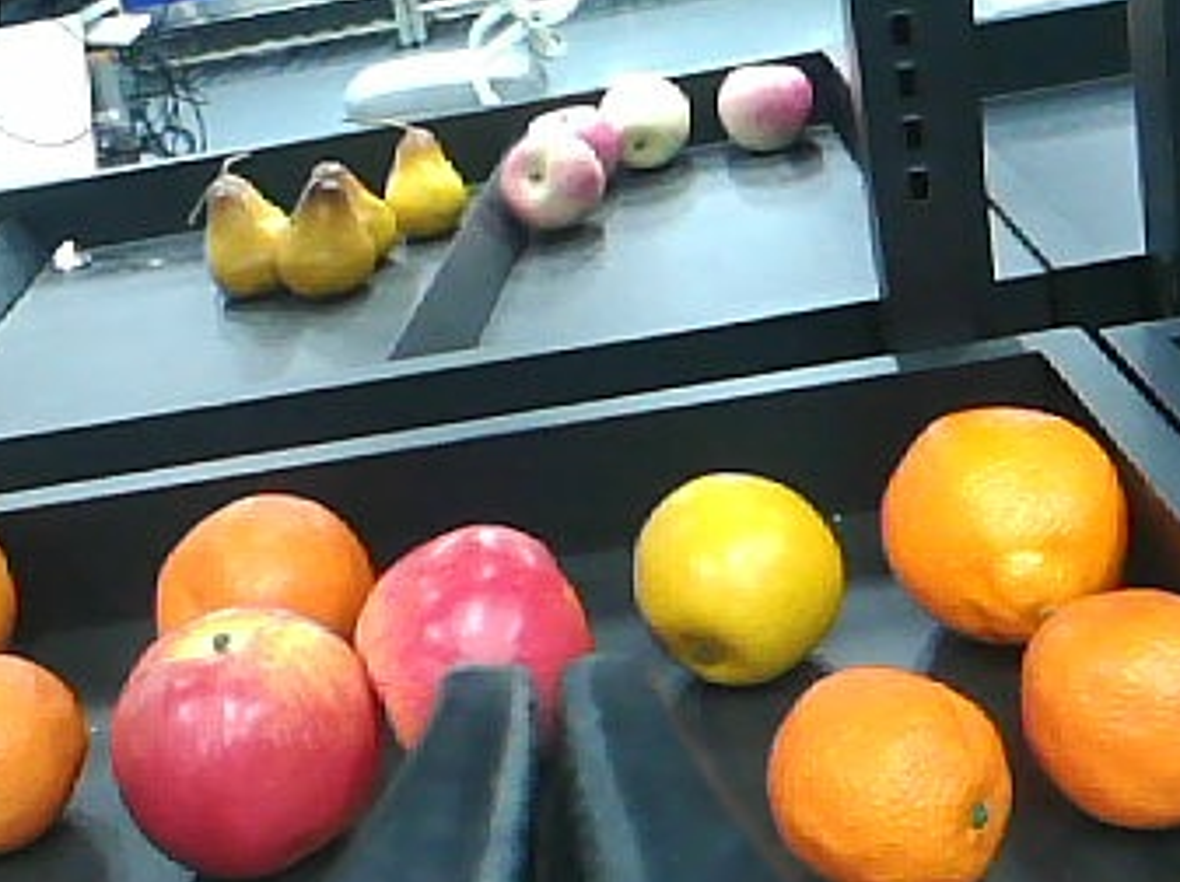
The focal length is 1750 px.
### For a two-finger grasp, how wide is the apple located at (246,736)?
It's about 9.1 centimetres across.

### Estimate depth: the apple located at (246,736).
The camera is 59.1 centimetres from the apple located at (246,736).

